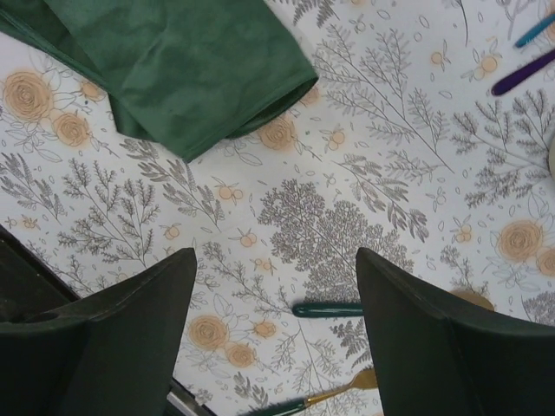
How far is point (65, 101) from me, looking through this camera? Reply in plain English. The range from the camera to point (65, 101) is 278 mm.
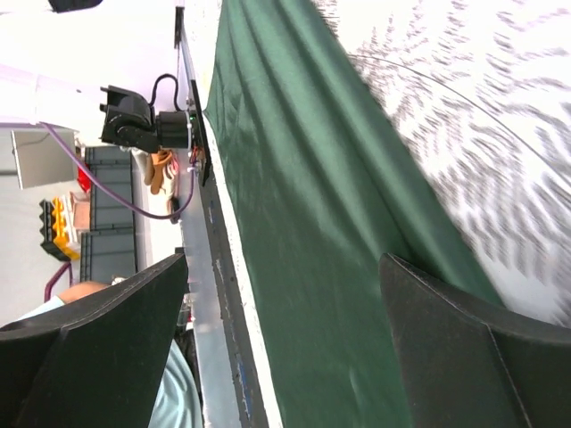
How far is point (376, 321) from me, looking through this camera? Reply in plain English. The range from the camera to point (376, 321) is 162 mm.
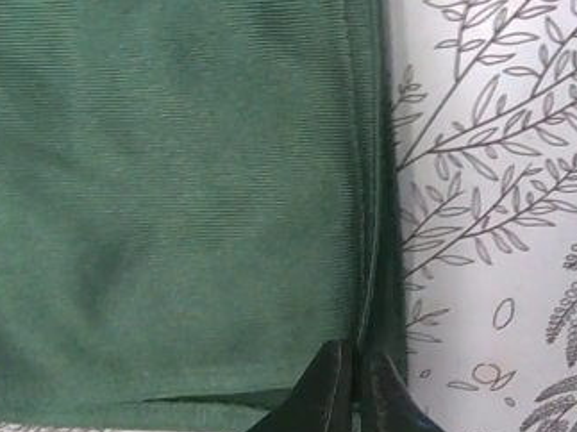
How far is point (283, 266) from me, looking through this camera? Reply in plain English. The range from the camera to point (283, 266) is 152 mm.
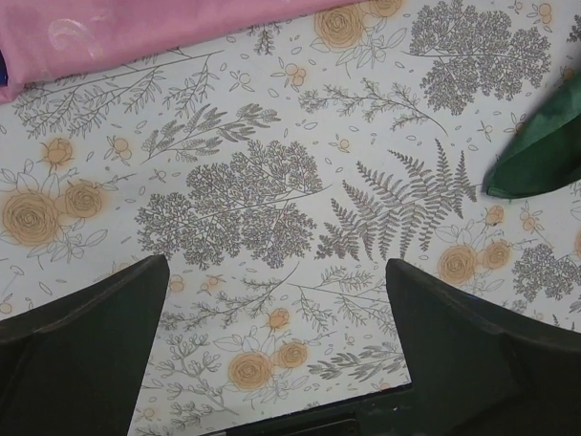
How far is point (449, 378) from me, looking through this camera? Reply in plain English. The range from the camera to point (449, 378) is 96 mm.
